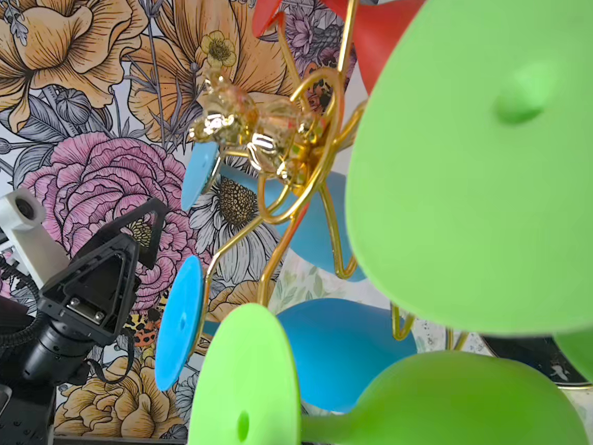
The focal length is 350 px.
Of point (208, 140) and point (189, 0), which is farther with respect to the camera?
point (189, 0)

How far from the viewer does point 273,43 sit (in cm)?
74.4

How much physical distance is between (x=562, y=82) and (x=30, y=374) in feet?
1.446

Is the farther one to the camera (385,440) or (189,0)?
(189,0)

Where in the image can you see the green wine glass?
(451, 442)

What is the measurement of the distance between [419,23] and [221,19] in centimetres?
69.7

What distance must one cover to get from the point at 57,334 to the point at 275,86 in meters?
0.595

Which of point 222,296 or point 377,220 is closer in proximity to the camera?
point 377,220

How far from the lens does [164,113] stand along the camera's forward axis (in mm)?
670

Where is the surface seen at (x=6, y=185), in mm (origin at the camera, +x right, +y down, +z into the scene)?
(-476, -54, 578)

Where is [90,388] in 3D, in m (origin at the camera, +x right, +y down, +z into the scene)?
(-0.426, 0.320, 0.673)

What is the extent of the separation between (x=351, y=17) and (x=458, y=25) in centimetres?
7.9

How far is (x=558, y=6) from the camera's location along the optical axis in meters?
0.061

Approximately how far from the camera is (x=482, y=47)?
0.071 metres

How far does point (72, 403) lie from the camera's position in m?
0.660

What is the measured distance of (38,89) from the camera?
58.4cm

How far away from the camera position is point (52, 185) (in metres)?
0.606

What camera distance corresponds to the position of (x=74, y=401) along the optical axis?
0.662 metres
